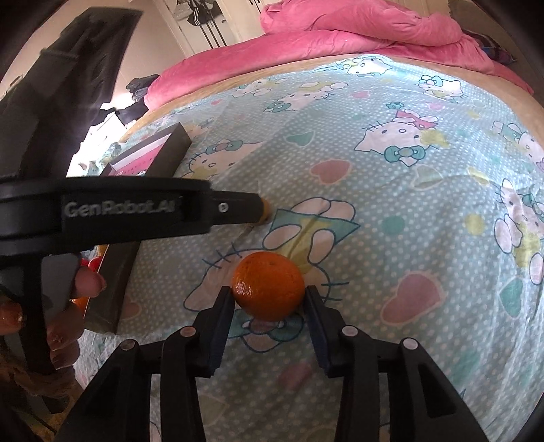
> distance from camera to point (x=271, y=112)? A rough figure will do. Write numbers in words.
two hundred fifty-nine millimetres
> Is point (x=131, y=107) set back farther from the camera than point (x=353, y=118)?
yes
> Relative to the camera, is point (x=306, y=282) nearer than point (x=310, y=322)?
no
